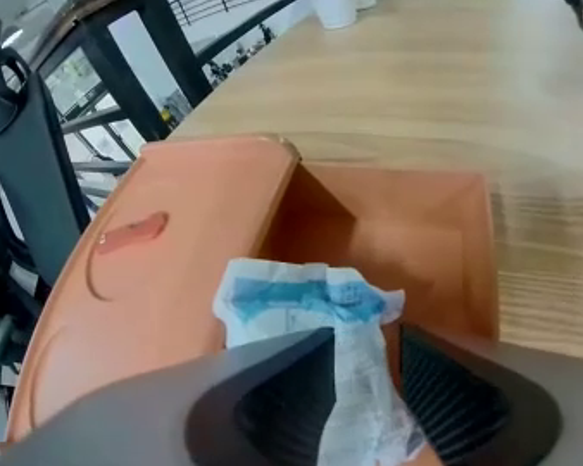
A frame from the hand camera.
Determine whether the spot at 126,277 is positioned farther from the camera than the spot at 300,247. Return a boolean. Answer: False
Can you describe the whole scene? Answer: An orange container with its lid open sits on a light wood-grained surface, and a crumpled white item with a blue band is between the dark, ridged fingers of a gripper. White cups are partly visible at the top edge. On the left, beyond the table, there are dark frames and what looks like a black chair.
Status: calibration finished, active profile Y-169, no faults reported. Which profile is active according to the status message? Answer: Y-169
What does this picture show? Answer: A gripper is at a crumpled white and blue item in front of an open orange container on a wooden surface.
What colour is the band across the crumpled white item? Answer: The band is blue.
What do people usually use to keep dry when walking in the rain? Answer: An umbrella
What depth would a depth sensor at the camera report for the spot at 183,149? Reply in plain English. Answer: The estimated depth of the spot at 183,149 from the camera is 18.4cm.
